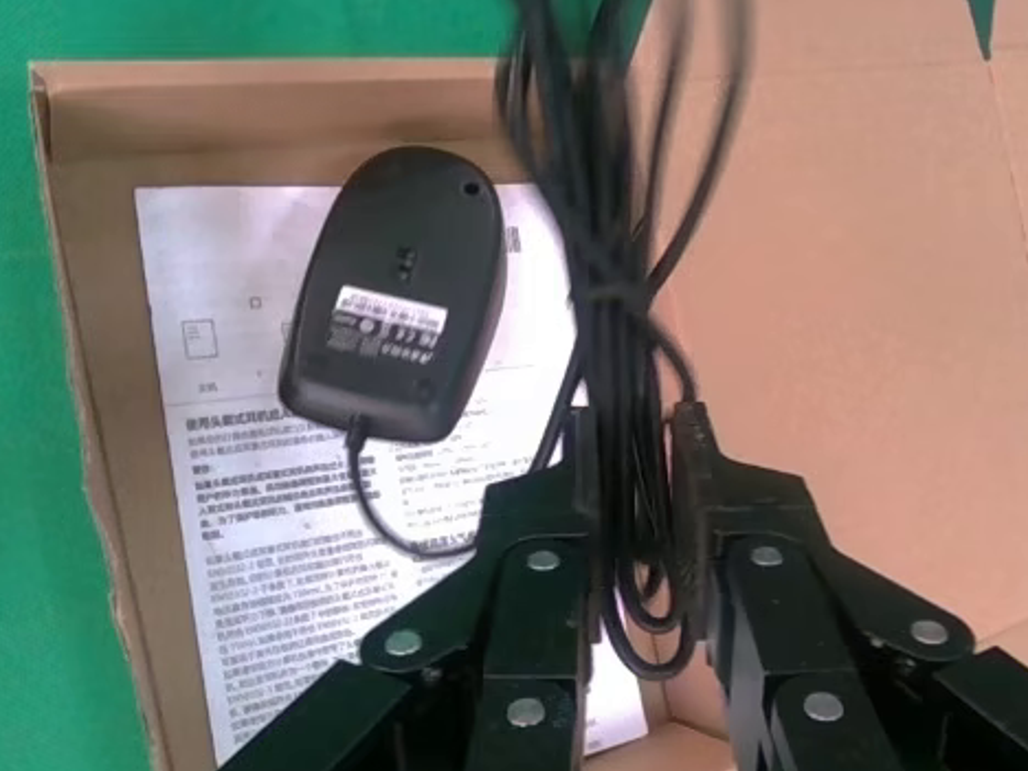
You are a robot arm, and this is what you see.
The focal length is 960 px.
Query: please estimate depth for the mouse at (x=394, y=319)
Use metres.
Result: About 0.290 metres from the camera.
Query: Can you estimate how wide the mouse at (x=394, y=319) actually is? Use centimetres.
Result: Approximately 6.0 centimetres.
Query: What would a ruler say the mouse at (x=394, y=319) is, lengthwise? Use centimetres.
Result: Approximately 9.4 centimetres.
